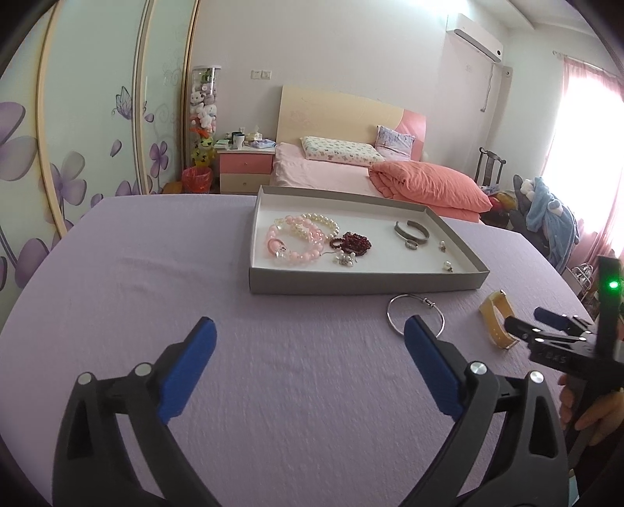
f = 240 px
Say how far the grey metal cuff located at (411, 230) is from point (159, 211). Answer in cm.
43.7

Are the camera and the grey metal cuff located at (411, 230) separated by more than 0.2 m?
Yep

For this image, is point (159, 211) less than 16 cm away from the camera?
Nope

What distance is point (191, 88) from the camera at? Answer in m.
1.451

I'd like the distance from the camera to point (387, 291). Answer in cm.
25.9

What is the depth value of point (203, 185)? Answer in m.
1.714

